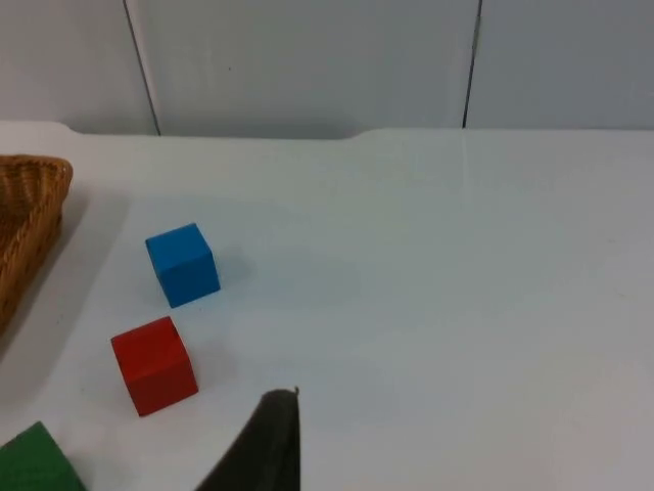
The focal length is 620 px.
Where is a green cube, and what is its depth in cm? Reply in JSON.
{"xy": [36, 462], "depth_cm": 42.5}
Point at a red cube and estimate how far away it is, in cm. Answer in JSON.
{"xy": [154, 365], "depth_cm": 47.9}
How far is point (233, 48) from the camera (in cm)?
73.9
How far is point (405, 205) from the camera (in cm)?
68.3
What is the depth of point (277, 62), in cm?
74.7
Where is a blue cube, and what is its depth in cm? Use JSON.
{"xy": [184, 263], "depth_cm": 55.8}
